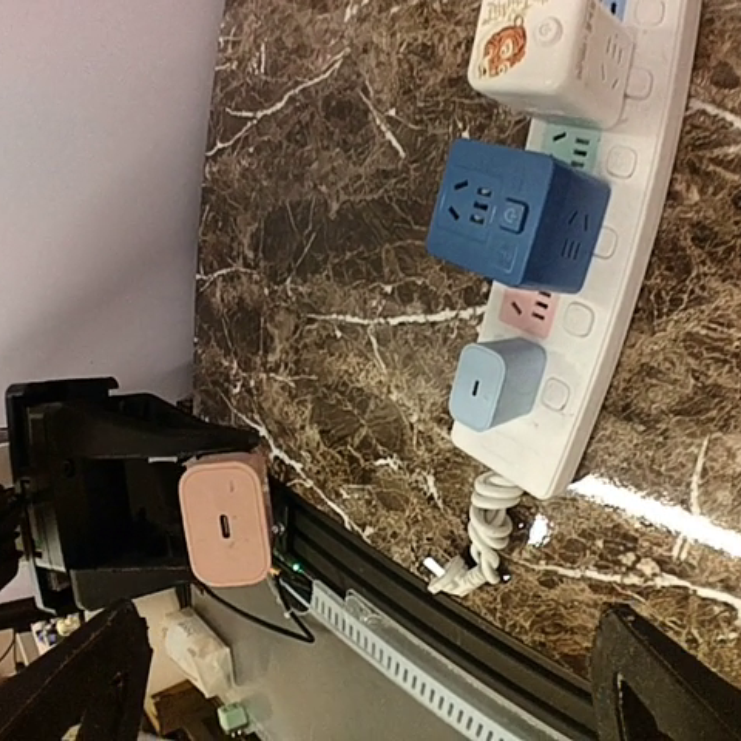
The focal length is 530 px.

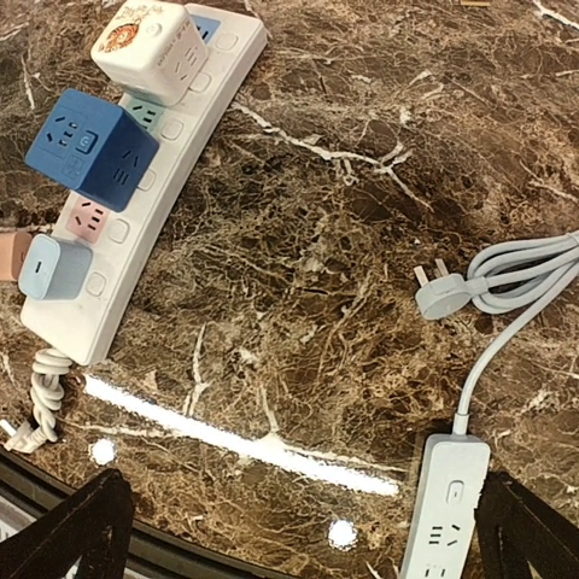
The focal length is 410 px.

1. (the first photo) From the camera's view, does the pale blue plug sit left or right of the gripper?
Right.
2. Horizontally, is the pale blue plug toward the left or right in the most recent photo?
Left.
